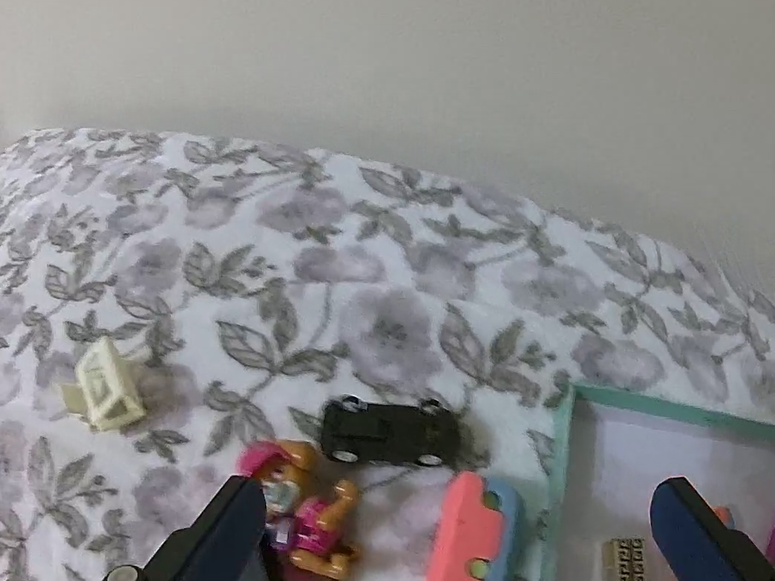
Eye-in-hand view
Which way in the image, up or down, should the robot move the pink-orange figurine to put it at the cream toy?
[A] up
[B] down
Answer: A
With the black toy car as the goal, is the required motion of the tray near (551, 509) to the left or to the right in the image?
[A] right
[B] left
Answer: B
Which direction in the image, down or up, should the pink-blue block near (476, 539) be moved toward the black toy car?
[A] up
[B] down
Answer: A
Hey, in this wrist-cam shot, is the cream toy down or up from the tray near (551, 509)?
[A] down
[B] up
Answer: B
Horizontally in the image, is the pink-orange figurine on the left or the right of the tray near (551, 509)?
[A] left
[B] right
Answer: A
